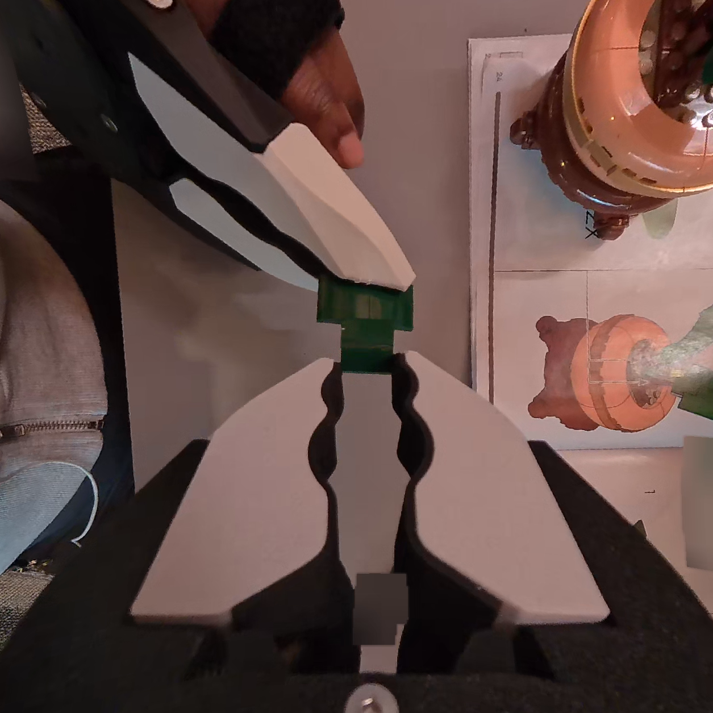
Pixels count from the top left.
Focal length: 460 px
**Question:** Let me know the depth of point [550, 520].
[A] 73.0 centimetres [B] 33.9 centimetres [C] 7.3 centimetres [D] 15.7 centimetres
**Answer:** C

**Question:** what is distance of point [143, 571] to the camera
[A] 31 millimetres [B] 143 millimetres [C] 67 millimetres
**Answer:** C

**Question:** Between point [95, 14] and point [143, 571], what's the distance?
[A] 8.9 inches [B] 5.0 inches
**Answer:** B

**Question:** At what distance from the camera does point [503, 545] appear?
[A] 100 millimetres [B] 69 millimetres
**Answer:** B

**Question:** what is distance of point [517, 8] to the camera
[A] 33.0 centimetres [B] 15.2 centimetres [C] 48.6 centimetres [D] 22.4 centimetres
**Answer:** D

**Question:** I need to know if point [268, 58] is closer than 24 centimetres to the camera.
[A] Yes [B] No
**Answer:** A

